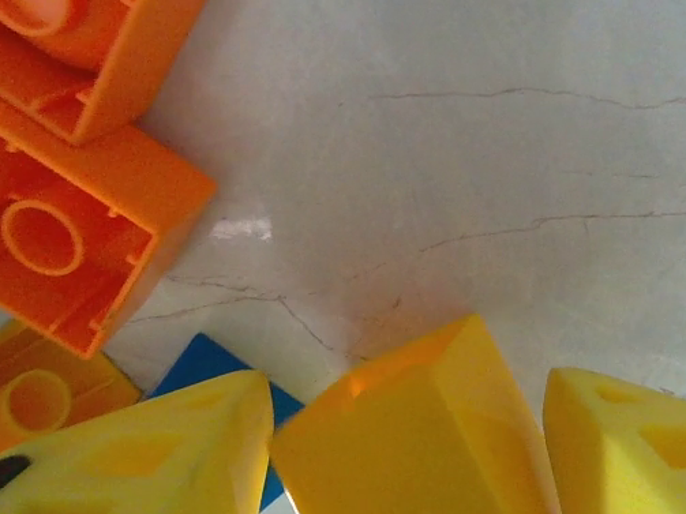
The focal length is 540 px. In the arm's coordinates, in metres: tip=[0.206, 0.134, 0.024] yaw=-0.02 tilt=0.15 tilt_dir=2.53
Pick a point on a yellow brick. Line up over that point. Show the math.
Yellow brick: pixel (419, 439)
Where the gripper would land: (405, 397)
Offset right in the image ≈ 0.004 m
Offset up in the image ≈ 0.005 m (measured parallel to the ground, though from here the point appears below the landing spot)
Image right, in the arm's axes = (cos(yaw), sin(yaw)) = (cos(-0.02), sin(-0.02)) = (1.000, -0.020)
Image up, in the arm's axes = (-sin(yaw), cos(yaw)) = (0.020, 1.000)
Move = offset right × image right + offset up × image up = 0.004 × (1.000, -0.020) + 0.005 × (0.020, 1.000) = (0.004, 0.005) m
Target = tip + move = (0.206, 0.134) + (0.004, 0.005) = (0.210, 0.139) m
Distance to move = √(0.004² + 0.005²) = 0.006 m
Lined up to begin with (within 0.02 m)? 0.006 < 0.02, so yes
